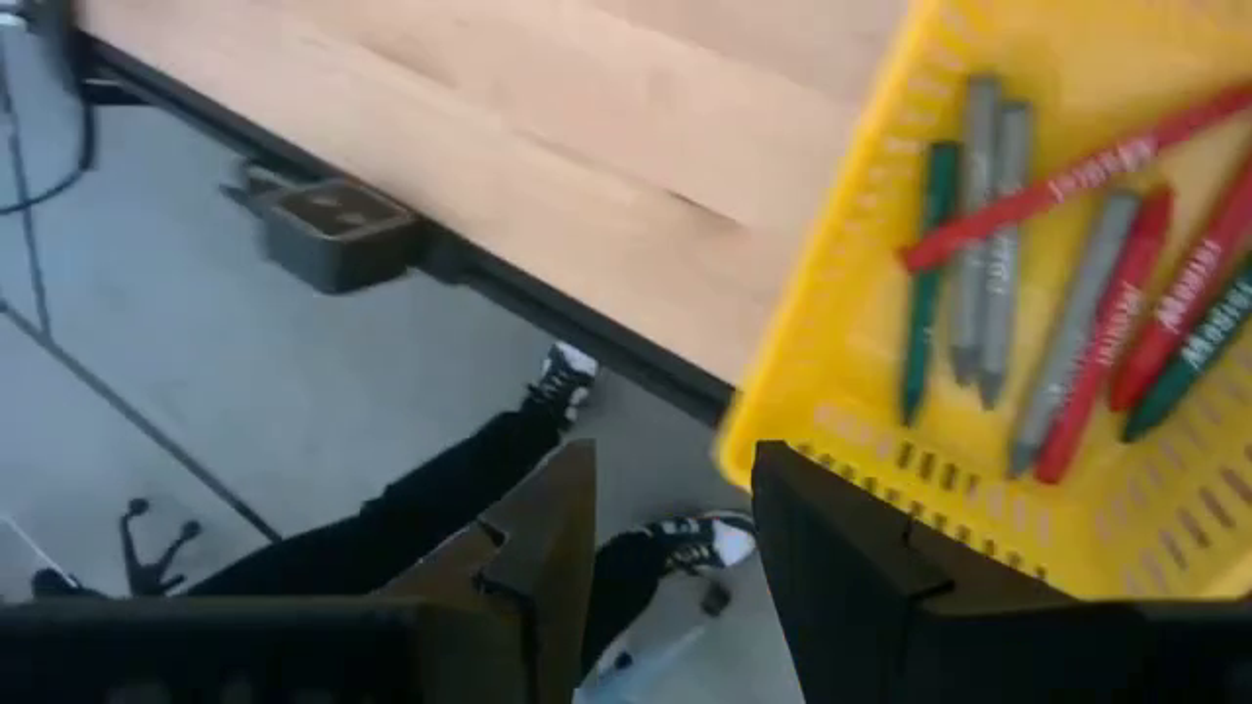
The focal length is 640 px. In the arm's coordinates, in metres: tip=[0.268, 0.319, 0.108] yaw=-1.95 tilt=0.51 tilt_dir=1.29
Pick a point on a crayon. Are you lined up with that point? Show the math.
Crayon: at (1116, 218)
Where the gripper would land: (785, 340)
Error right in the picture ≈ 0.068 m
Error up in the picture ≈ 0.028 m
Picture right, in the arm's axes = (cos(yaw), sin(yaw)) = (cos(-1.95), sin(-1.95)) = (-0.370, -0.929)
Picture up, in the arm's axes = (-sin(yaw), cos(yaw)) = (0.929, -0.370)
Move = error right × picture right + error up × picture up = 0.068 × (-0.370, -0.929) + 0.028 × (0.929, -0.370) = (0.001, -0.074) m
New position = tip + move = (0.268, 0.319) + (0.001, -0.074) = (0.269, 0.245) m
Length of the move = √(0.001² + (-0.074)²) = 0.074 m
Lined up (within 0.02 m)? 0.074 ≥ 0.02, so no
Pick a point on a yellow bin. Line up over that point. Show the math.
Yellow bin: at (1137, 530)
Where the gripper would land: (785, 340)
Error right in the picture ≈ 0.090 m
Error up in the picture ≈ -0.047 m
Picture right, in the arm's axes = (cos(yaw), sin(yaw)) = (cos(-1.95), sin(-1.95)) = (-0.370, -0.929)
Picture up, in the arm's axes = (-sin(yaw), cos(yaw)) = (0.929, -0.370)
Move = error right × picture right + error up × picture up = 0.090 × (-0.370, -0.929) + (-0.047) × (0.929, -0.370) = (-0.077, -0.066) m
New position = tip + move = (0.268, 0.319) + (-0.077, -0.066) = (0.191, 0.253) m
Length of the move = √((-0.077)² + (-0.066)²) = 0.101 m
Already lined up (within 0.02 m)? 0.101 ≥ 0.02, so no
